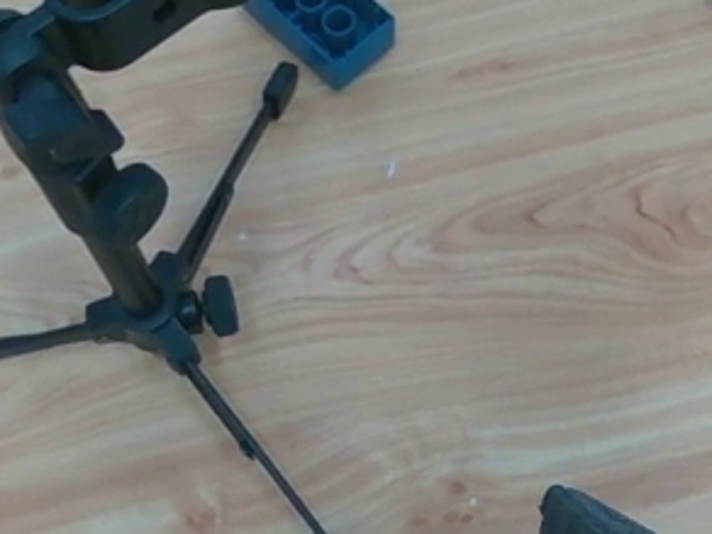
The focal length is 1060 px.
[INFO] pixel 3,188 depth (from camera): 42.8 centimeters.
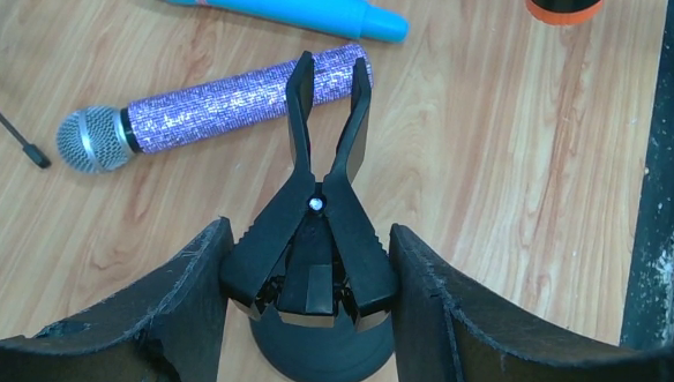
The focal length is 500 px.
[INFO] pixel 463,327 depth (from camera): 7.9 centimeters.
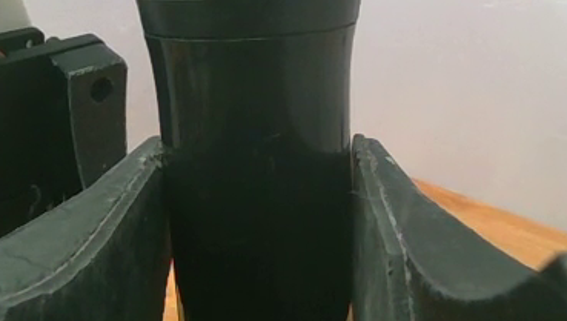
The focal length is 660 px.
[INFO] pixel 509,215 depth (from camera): 71.1 centimeters.
